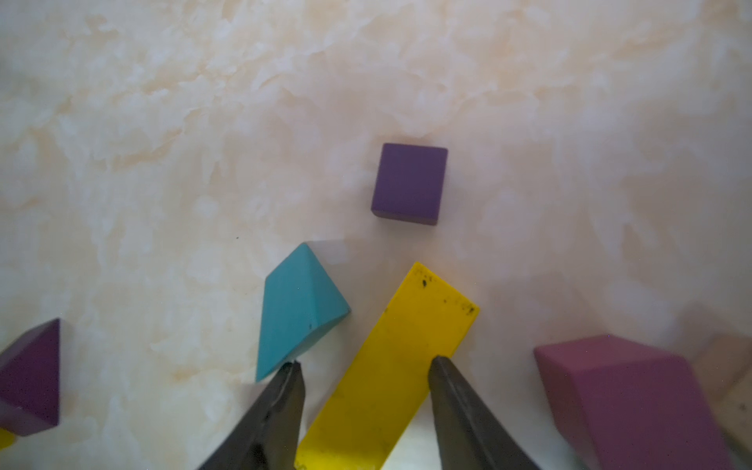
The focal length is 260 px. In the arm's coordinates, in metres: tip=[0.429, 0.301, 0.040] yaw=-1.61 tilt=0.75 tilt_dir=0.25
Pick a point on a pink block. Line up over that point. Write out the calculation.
Pink block: pixel (633, 416)
Where the gripper would land: (373, 370)
Error right in the image ~ 0.076 m
Error up in the image ~ -0.004 m
Image right, in the arm's axes = (cos(yaw), sin(yaw)) = (cos(-1.61), sin(-1.61)) = (-0.039, -0.999)
Image up, in the arm's axes = (-sin(yaw), cos(yaw)) = (0.999, -0.039)
Move = error right * image right + error up * image up = 0.076 * (-0.039, -0.999) + (-0.004) * (0.999, -0.039) = (-0.007, -0.076) m
Target = tip + move = (0.429, 0.301) + (-0.007, -0.076) = (0.422, 0.225) m
Distance to move = sqrt((-0.007)**2 + (-0.076)**2) = 0.076 m
Lined up before the move (within 0.02 m)? 0.076 >= 0.02, so no
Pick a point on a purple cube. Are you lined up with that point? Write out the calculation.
Purple cube: pixel (413, 165)
Where the gripper would land: (373, 370)
Error right in the image ~ 0.018 m
Error up in the image ~ 0.078 m
Image right, in the arm's axes = (cos(yaw), sin(yaw)) = (cos(-1.61), sin(-1.61)) = (-0.039, -0.999)
Image up, in the arm's axes = (-sin(yaw), cos(yaw)) = (0.999, -0.039)
Move = error right * image right + error up * image up = 0.018 * (-0.039, -0.999) + 0.078 * (0.999, -0.039) = (0.077, -0.021) m
Target = tip + move = (0.429, 0.301) + (0.077, -0.021) = (0.506, 0.280) m
Distance to move = sqrt(0.077**2 + (-0.021)**2) = 0.080 m
Lined up (within 0.02 m)? 0.080 >= 0.02, so no
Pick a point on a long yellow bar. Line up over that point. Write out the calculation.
Long yellow bar: pixel (427, 319)
Where the gripper would land: (373, 370)
Error right in the image ~ 0.021 m
Error up in the image ~ 0.018 m
Image right, in the arm's axes = (cos(yaw), sin(yaw)) = (cos(-1.61), sin(-1.61)) = (-0.039, -0.999)
Image up, in the arm's axes = (-sin(yaw), cos(yaw)) = (0.999, -0.039)
Move = error right * image right + error up * image up = 0.021 * (-0.039, -0.999) + 0.018 * (0.999, -0.039) = (0.017, -0.022) m
Target = tip + move = (0.429, 0.301) + (0.017, -0.022) = (0.446, 0.279) m
Distance to move = sqrt(0.017**2 + (-0.022)**2) = 0.028 m
Lined up before the move (within 0.02 m)? 0.028 >= 0.02, so no
